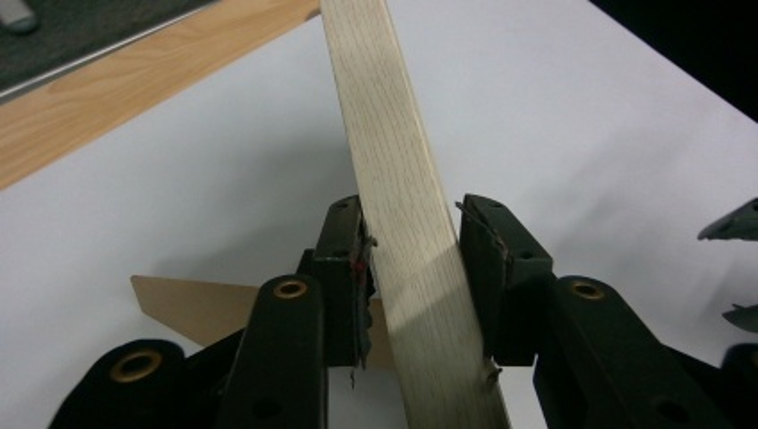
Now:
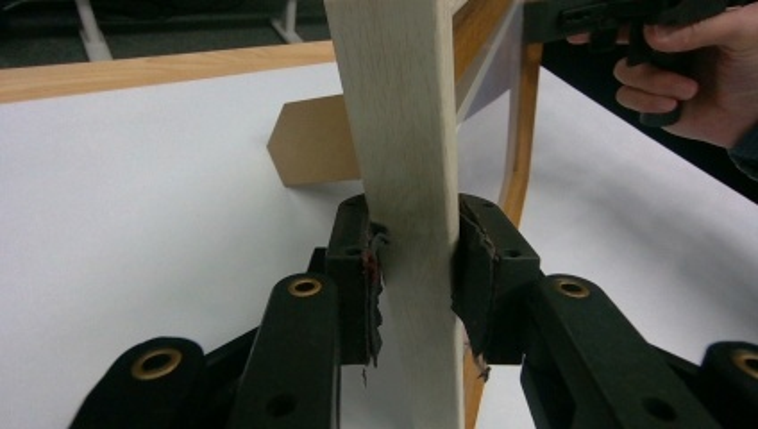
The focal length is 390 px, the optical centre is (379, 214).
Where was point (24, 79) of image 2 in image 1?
out of view
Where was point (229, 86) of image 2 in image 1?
[167, 122]
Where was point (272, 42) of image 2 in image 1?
out of view
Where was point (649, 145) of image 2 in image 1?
[658, 66]
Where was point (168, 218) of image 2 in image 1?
hidden
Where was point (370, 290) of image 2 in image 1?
on the gripper
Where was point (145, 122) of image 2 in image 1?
[90, 215]
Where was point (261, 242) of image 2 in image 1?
hidden
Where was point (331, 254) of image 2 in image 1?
on the gripper
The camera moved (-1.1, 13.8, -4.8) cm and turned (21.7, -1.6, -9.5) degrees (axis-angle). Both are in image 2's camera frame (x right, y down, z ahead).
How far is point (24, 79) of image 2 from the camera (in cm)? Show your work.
Match in image 1: out of view, so can't triangulate
Depth ≈ 33.1 cm
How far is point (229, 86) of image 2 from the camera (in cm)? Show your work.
Match in image 1: (167, 122)
Lens distortion: small
Without the rotation = (167, 122) rotated by (-21.7, 1.6, 9.5) degrees = (192, 240)
Disparity in y = 240 − 86 = 154 px
Pixels from centre = 240 − 214 = 26 px
Depth = (focal length × move down − pixels from centre × move ahead) ÷ disparity = (390 × 13.8 − 26 × (-4.8)) ÷ 154 = (5382 − (-124.8)) ÷ 154 = 5506.8 ÷ 154 = 35.8 cm
